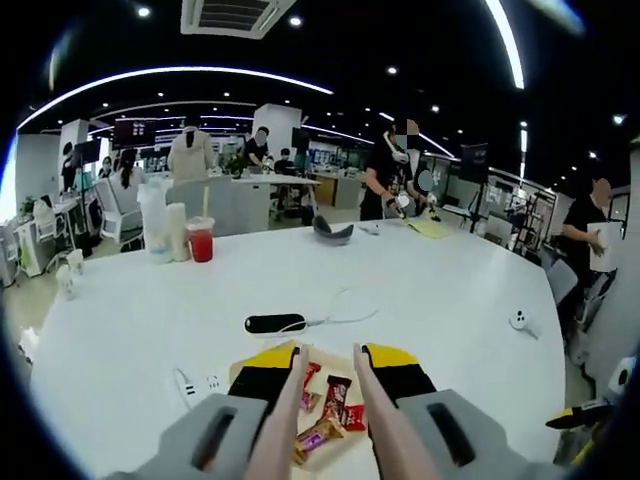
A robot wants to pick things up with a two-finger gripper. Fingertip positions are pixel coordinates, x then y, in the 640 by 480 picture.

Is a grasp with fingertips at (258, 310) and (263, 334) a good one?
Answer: No

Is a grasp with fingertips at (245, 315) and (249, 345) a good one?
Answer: No

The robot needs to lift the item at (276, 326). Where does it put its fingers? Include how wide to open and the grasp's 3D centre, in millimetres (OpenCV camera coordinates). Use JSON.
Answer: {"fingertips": [[274, 314], [279, 343]], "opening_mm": 82, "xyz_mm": [-97, 155, 382]}

